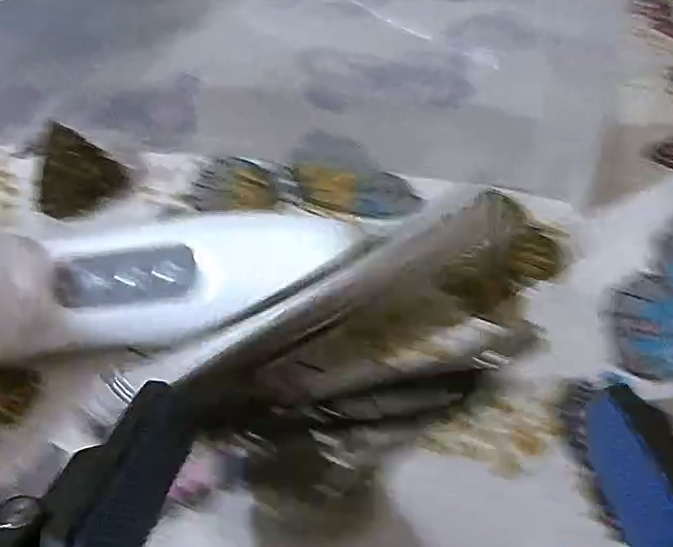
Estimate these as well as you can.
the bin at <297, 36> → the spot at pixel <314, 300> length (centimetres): 7.5
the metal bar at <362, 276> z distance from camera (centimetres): 14.7
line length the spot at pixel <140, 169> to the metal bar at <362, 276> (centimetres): 10.6
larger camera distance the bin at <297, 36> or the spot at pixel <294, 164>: spot at pixel <294, 164>
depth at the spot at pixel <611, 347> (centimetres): 13.9
